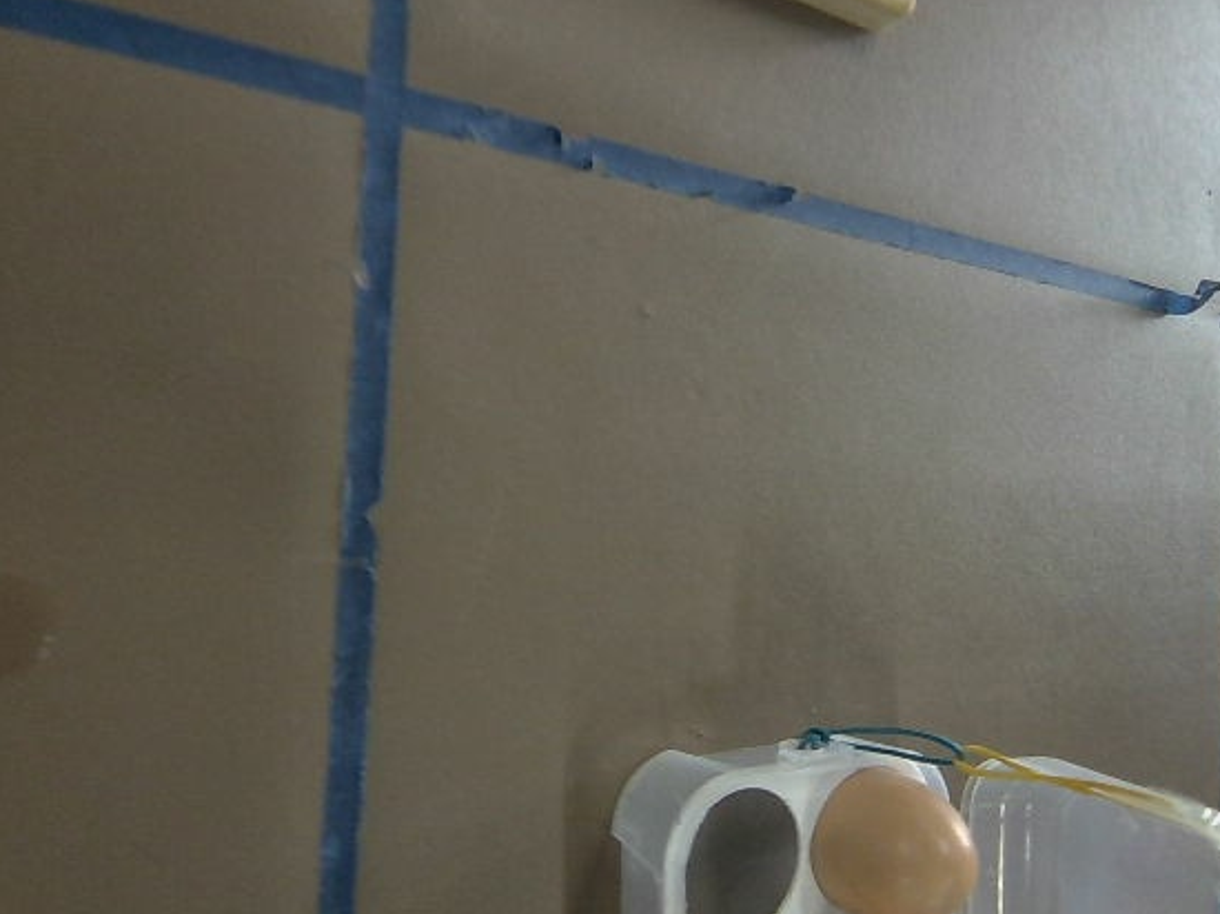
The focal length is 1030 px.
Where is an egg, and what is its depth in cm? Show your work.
Pixel: (890, 846)
Endpoints: (823, 811), (965, 897)
Apparent span = √((965 − 823)² + (897 − 811)²) = 166 px
True span ≈ 4.5 cm
Depth = focal length × true span / apparent span = 1030 × 4.5 / 166 = 27.9 cm
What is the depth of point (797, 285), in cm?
33.3
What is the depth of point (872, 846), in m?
0.29
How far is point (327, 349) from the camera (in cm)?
25.6
